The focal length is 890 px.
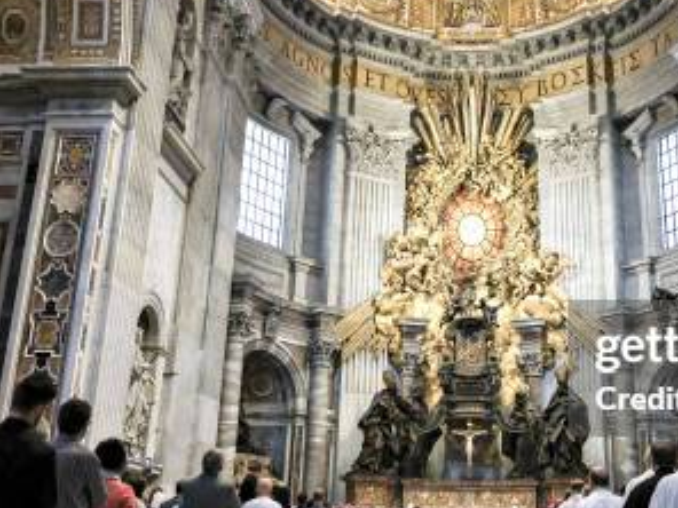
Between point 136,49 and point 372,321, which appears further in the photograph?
point 372,321

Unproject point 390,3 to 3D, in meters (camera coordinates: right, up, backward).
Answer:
(1.24, 6.01, -20.96)

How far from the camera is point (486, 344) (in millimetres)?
17612

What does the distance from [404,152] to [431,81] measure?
2069 mm

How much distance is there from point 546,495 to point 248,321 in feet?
20.3

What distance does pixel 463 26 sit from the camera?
2150cm

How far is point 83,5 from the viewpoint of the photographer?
10.3 m

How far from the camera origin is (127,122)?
33.5ft

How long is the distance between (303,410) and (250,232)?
11.9ft

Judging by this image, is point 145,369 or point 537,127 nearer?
point 145,369

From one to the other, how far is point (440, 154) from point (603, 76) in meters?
4.06

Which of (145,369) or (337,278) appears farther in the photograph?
(337,278)

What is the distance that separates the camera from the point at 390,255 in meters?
18.7

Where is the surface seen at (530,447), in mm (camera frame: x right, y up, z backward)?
(3579, -3609, -16412)

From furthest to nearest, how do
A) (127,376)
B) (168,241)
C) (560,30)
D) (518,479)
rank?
(560,30) > (518,479) > (168,241) > (127,376)

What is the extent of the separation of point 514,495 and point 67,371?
9590mm

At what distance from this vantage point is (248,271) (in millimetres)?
17144

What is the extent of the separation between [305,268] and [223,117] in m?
4.77

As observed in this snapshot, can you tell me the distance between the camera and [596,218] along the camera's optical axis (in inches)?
713

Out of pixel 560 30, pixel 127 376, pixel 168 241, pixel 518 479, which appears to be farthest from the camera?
pixel 560 30

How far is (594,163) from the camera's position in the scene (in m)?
18.4

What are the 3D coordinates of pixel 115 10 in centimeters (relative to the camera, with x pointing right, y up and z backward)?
(-249, 275, -1021)

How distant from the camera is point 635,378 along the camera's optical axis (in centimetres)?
1630
